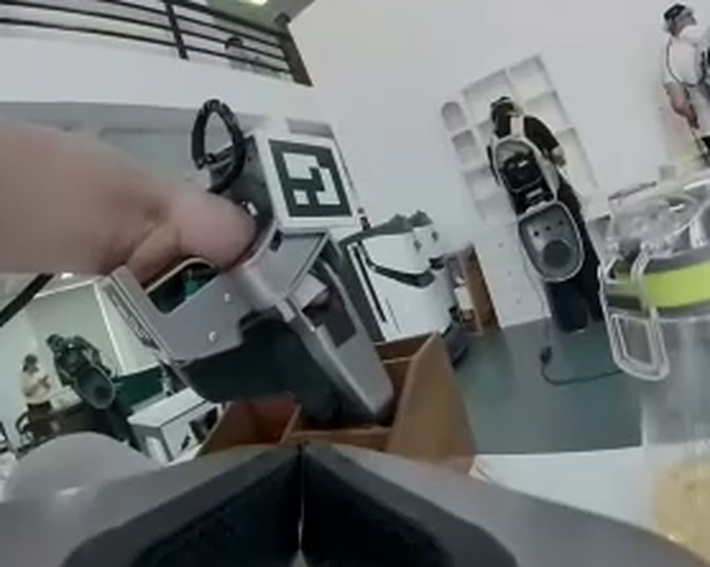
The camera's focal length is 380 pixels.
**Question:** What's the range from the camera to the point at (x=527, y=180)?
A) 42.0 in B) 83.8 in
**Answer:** B) 83.8 in

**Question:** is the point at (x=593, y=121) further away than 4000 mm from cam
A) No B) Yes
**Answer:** A) No

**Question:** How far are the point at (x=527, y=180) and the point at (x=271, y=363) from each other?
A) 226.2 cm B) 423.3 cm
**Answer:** A) 226.2 cm

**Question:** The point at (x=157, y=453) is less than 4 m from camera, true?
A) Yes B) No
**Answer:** A) Yes

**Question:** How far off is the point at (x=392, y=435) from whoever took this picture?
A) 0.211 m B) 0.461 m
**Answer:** A) 0.211 m

